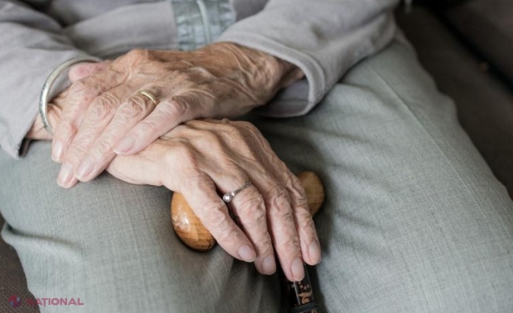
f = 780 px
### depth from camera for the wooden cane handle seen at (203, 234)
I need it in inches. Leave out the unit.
22.2

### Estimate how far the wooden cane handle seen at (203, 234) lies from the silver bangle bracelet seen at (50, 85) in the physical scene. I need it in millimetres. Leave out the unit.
182

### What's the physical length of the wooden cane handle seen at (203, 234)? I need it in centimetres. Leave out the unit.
11.2

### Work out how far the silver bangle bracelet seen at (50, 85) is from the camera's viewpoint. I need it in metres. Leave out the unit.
0.626

